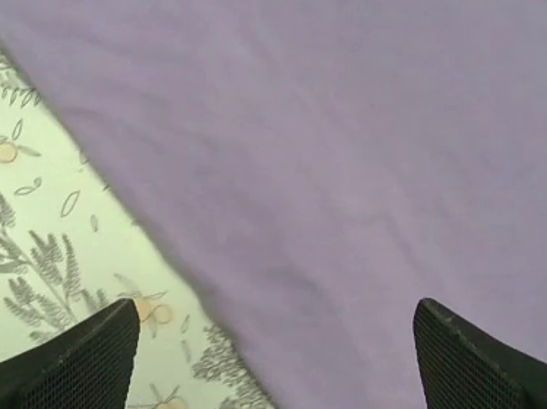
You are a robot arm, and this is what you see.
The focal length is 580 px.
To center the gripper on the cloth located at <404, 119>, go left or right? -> right
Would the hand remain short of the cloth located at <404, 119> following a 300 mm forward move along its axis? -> No
